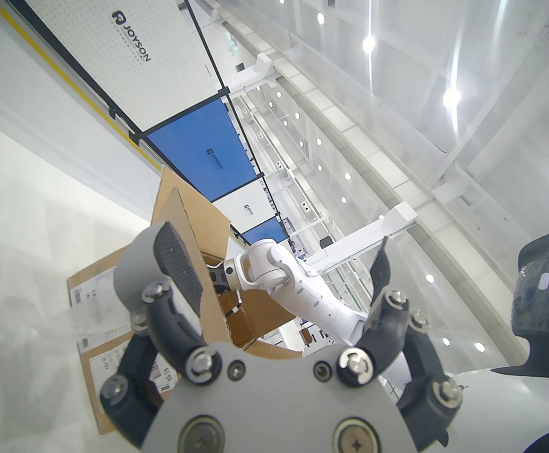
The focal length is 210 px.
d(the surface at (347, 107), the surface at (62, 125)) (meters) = 9.8
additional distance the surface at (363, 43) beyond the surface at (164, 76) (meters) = 4.9
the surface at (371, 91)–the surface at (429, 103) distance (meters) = 2.2
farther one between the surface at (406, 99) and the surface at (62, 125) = surface at (406, 99)
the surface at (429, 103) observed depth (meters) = 6.1
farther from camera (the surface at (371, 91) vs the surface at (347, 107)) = surface at (347, 107)
